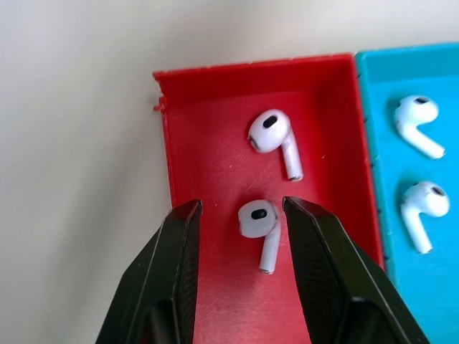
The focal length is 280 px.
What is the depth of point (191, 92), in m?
0.13
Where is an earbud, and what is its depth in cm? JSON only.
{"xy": [259, 216], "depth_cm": 13.3}
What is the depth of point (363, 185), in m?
0.12
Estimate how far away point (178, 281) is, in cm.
6.1
